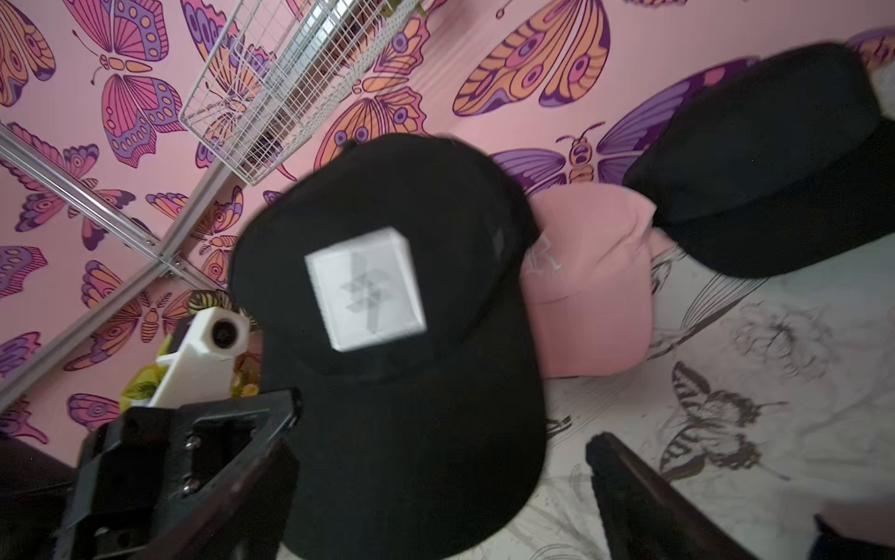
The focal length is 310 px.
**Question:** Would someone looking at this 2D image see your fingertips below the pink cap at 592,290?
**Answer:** Yes.

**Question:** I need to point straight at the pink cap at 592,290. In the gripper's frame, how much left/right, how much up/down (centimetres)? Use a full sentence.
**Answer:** The alignment correction needed for the pink cap at 592,290 in the gripper's frame is 14.9 centimetres right and 6.5 centimetres down.

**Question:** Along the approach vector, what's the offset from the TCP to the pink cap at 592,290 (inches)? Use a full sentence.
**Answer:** The along-axis distance from the fingertips to the pink cap at 592,290 works out to 8.3 inches.

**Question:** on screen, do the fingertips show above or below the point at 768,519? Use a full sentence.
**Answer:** In the picture, the fingertips are above the point at 768,519.

